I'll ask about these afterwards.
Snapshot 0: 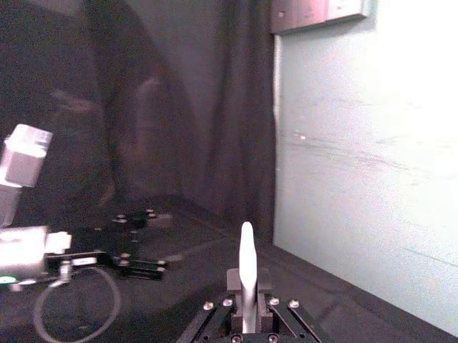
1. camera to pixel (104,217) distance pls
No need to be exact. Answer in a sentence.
The distance from the camera to pixel (104,217) comes out to 72 centimetres.
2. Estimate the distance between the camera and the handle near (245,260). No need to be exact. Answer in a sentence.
The distance from the camera to the handle near (245,260) comes out to 15 centimetres.
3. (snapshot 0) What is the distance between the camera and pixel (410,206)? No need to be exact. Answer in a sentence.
The distance from the camera to pixel (410,206) is 64 centimetres.
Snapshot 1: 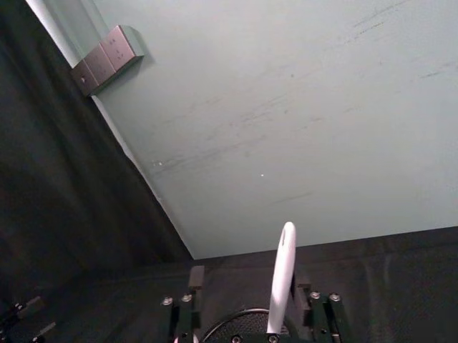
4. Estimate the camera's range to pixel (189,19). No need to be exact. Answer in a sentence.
Pixel (189,19) sits 69 centimetres from the camera.
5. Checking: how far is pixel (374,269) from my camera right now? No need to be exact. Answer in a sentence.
The distance from the camera to pixel (374,269) comes out to 35 centimetres.
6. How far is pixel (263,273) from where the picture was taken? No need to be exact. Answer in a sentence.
Relative to the camera, pixel (263,273) sits at a depth of 44 centimetres.
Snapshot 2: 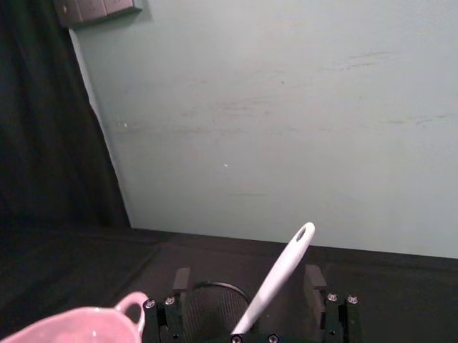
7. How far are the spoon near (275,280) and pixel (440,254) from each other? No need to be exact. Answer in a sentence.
From the spoon near (275,280) to pixel (440,254) it is 71 centimetres.
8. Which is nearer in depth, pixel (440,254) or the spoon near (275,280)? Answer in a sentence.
Looking at pixel (440,254) and the spoon near (275,280), the camera sits closer to the spoon near (275,280).
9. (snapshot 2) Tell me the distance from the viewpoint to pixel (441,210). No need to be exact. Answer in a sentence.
Seen from the camera, pixel (441,210) lies at a depth of 65 centimetres.
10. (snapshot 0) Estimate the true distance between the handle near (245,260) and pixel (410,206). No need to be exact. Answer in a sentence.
A string stretched from the handle near (245,260) to pixel (410,206) would measure 64 centimetres.
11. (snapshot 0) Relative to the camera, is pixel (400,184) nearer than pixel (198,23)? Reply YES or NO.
YES
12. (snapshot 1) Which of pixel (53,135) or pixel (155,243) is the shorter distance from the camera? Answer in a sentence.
Between pixel (53,135) and pixel (155,243), the lens is nearest to pixel (53,135).
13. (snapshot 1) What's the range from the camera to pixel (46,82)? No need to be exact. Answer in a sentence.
Measured from the camera, pixel (46,82) is 85 centimetres away.
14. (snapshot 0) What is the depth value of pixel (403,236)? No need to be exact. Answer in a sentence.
Pixel (403,236) appears at a camera distance of 66 centimetres.
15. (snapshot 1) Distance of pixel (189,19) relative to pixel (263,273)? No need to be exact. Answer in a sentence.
The distance from pixel (263,273) to pixel (189,19) is 61 centimetres.
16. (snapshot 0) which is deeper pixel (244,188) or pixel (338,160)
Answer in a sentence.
Between pixel (244,188) and pixel (338,160), the more distant from the lens is pixel (244,188).
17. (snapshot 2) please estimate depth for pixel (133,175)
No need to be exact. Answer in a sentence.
Pixel (133,175) lies at roughly 95 centimetres from the camera.
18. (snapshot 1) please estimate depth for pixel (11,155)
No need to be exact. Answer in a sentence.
The camera is separated from pixel (11,155) by 78 centimetres.
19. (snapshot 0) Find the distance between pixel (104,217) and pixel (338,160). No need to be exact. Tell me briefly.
Straight-line distance, pixel (104,217) to pixel (338,160): 63 centimetres.
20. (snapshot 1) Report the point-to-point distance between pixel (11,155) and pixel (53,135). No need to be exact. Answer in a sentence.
In the real scene, pixel (11,155) and pixel (53,135) are separated by 12 centimetres, point to point.
